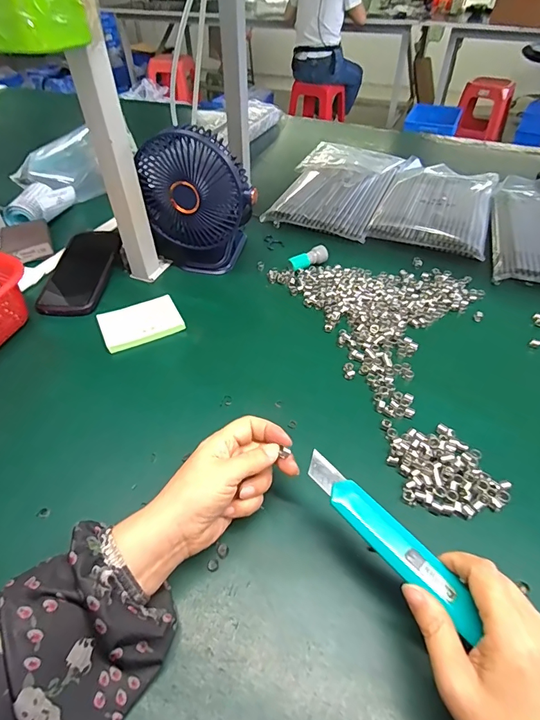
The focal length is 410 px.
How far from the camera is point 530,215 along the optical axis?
704 millimetres

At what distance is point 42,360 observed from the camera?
49.1 cm

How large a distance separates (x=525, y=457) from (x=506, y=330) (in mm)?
193

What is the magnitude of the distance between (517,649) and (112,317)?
49.6 centimetres

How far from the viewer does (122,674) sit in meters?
0.27

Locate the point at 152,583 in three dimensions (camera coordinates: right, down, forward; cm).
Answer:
(-8.2, 15.6, 28.6)

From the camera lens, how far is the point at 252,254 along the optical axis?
65.3cm

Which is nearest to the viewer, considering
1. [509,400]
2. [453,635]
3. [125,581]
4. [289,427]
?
[453,635]

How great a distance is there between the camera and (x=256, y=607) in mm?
303

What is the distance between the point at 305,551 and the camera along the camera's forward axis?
331 millimetres

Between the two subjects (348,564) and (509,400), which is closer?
(348,564)

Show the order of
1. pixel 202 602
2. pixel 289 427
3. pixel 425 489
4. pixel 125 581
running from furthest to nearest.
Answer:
pixel 289 427
pixel 425 489
pixel 202 602
pixel 125 581

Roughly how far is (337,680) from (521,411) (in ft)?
1.10

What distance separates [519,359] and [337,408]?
0.800 feet

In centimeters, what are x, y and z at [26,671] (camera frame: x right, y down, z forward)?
(-14.0, 17.9, 23.6)

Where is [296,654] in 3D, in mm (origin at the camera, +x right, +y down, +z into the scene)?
(18, 204, 283)

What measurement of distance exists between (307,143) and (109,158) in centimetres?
73.7

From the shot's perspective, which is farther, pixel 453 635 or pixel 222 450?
pixel 222 450

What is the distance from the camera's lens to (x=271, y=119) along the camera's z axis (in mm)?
1066

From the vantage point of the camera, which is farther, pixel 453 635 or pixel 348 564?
pixel 348 564

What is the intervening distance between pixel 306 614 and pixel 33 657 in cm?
17.6

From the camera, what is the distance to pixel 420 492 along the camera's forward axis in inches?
14.17

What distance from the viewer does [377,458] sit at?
39.8 centimetres
